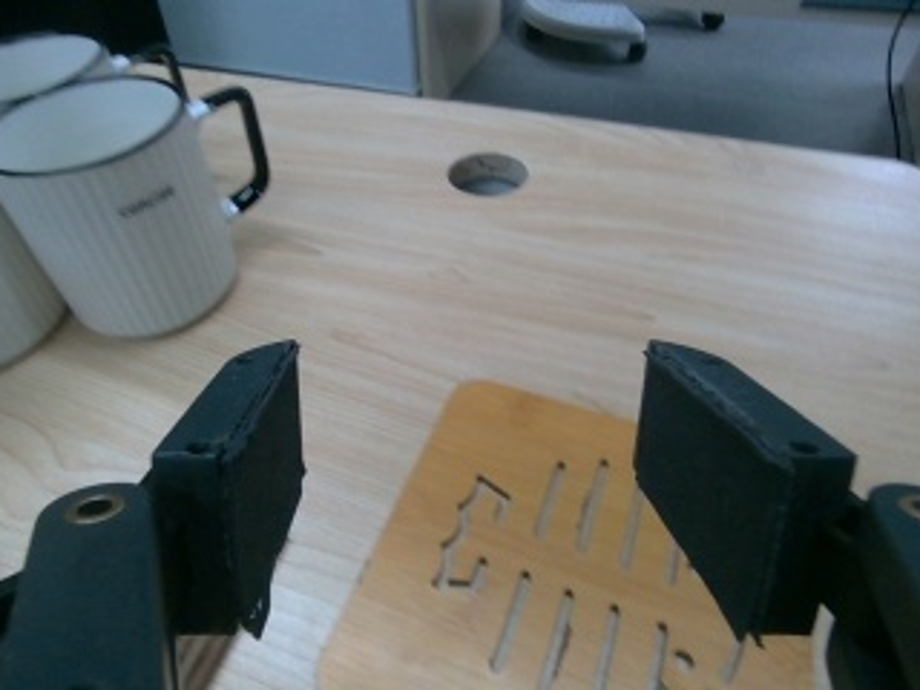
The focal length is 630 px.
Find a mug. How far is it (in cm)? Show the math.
Pixel: (44, 153)
Endpoints: (91, 83), (205, 311)
Apparent span = sqrt((205 - 91)^2 + (311 - 83)^2) = 255 px
True span ≈ 11.9 cm
Depth = focal length * true span / apparent span = 630 * 11.9 / 255 = 29.4 cm
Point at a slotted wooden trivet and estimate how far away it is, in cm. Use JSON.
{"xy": [533, 587], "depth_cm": 21.0}
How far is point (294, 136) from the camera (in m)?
0.436
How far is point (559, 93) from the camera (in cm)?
167.5
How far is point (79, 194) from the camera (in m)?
0.241
